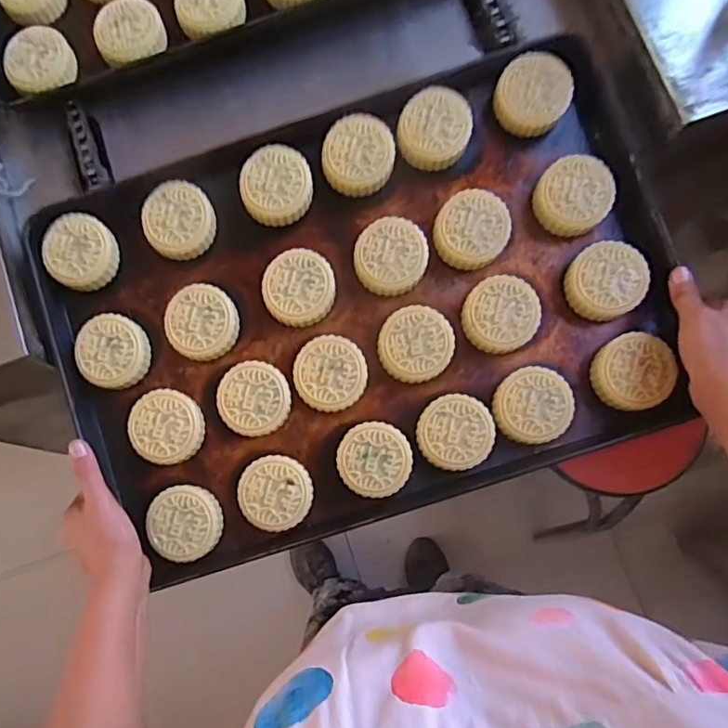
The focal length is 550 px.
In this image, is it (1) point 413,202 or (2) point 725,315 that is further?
(1) point 413,202

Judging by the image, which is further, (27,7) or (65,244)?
(27,7)

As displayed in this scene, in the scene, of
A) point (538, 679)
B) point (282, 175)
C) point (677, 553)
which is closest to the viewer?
point (538, 679)

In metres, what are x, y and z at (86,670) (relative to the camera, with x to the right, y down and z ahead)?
(-0.208, 0.230, 0.374)

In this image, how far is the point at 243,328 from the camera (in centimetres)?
56.4

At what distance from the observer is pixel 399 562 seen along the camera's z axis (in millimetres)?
1294

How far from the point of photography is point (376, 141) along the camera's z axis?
1.901 ft

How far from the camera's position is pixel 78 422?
0.521m

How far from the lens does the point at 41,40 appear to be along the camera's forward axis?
23.91 inches

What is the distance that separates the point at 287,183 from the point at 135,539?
0.368 m

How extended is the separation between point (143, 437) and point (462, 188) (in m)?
0.404

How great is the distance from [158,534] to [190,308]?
0.726ft

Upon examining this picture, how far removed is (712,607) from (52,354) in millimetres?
1350

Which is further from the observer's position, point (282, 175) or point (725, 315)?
point (282, 175)

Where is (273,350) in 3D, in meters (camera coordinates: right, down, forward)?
(-0.094, -0.011, 0.564)

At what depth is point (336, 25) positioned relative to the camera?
642 millimetres

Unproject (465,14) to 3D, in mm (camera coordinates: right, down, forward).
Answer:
(104, -366, 658)

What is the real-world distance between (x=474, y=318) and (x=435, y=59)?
0.290 metres

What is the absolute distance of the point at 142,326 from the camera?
0.561m

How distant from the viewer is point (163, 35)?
625 mm

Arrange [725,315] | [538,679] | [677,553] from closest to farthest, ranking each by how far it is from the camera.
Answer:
1. [538,679]
2. [725,315]
3. [677,553]

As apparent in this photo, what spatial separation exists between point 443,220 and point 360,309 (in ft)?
0.379

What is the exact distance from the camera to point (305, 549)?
1.244 meters
